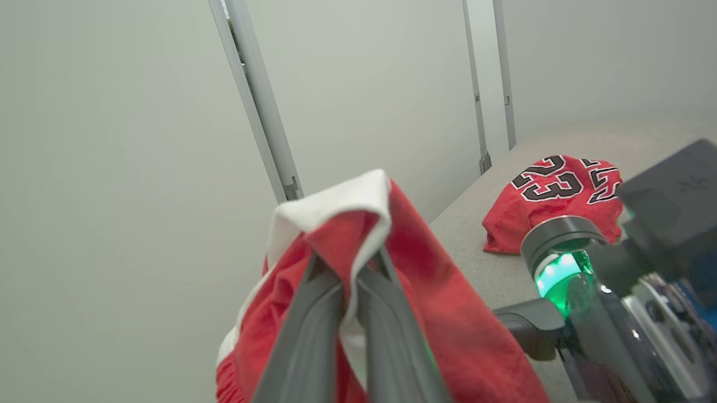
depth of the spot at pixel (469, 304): 5.0 inches
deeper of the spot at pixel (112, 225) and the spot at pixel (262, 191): the spot at pixel (262, 191)
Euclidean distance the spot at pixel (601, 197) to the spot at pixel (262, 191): 22.9 inches
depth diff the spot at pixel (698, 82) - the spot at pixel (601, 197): 17.3 inches
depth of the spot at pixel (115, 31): 19.3 inches
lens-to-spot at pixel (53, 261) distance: 17.5 inches
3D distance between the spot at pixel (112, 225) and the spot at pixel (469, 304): 22.0 inches
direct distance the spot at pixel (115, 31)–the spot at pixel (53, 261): 13.7 inches
